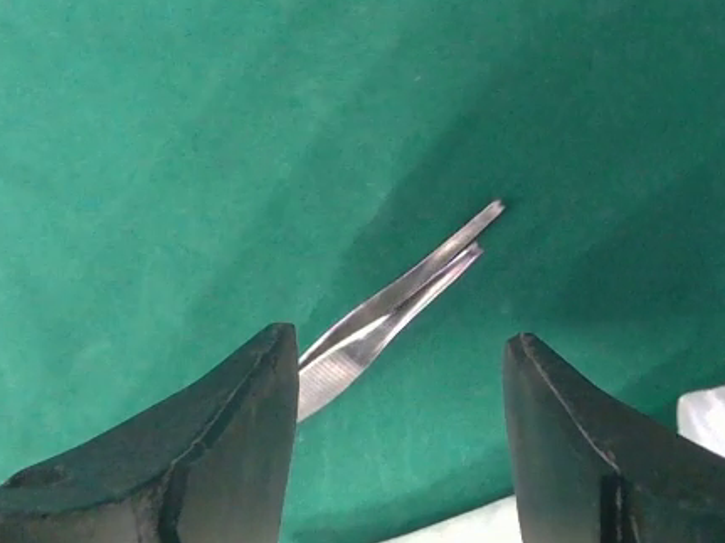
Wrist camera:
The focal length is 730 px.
Which of the cloth near (125, 86) and the tweezers sits nearer to my fingertips? -> The tweezers.
